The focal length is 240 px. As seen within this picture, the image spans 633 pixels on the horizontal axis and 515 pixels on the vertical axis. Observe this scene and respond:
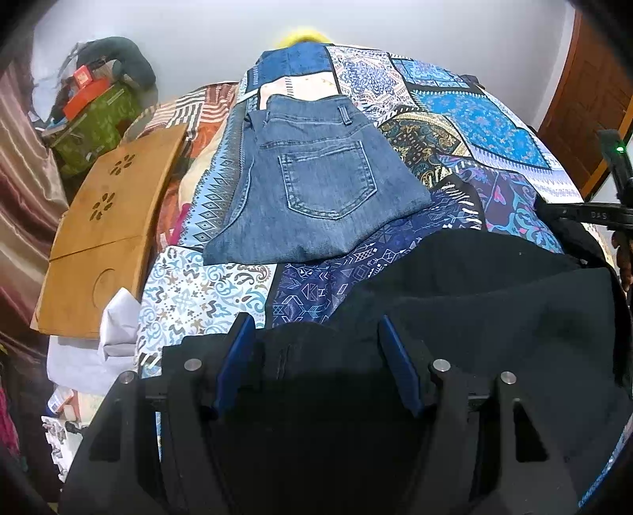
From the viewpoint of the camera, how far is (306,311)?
7.90 inches

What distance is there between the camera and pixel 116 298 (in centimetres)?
22.4

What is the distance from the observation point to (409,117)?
31.0 cm

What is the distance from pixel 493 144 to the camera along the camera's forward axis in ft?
1.015

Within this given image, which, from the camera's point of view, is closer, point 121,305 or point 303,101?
point 121,305

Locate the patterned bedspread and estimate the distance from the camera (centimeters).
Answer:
[206,292], 19.7 centimeters

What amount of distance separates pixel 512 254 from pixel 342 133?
0.293 meters

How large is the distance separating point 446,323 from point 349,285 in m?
0.091

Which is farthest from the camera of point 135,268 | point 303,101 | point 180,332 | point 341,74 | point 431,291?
point 341,74

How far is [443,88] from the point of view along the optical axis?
1.389ft

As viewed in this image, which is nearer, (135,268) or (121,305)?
(121,305)

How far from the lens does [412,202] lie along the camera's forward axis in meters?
0.214

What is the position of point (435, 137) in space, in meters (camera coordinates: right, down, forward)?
(0.154, -0.155, 0.265)

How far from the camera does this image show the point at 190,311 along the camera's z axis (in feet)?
0.606

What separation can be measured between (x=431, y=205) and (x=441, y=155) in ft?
0.312

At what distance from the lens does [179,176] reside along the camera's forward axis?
0.452 metres

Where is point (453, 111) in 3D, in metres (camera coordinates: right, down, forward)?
(0.280, -0.297, 0.379)

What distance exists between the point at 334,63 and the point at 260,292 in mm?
517
